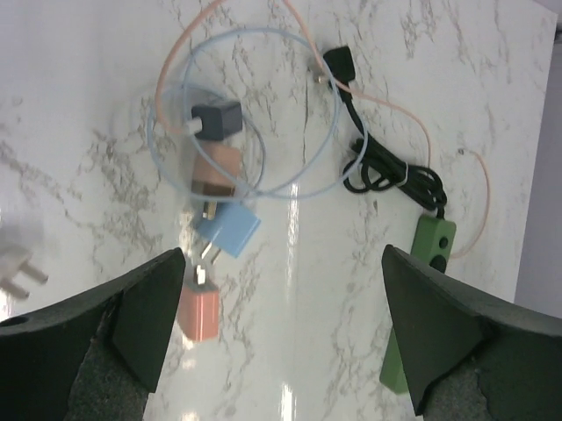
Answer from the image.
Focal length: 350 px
The camera is separated from the point at 443,157 by nineteen inches.
The camera is separated from the black plug @ 338,63 by thirteen inches.
The camera is separated from the point at 171,315 by five inches.
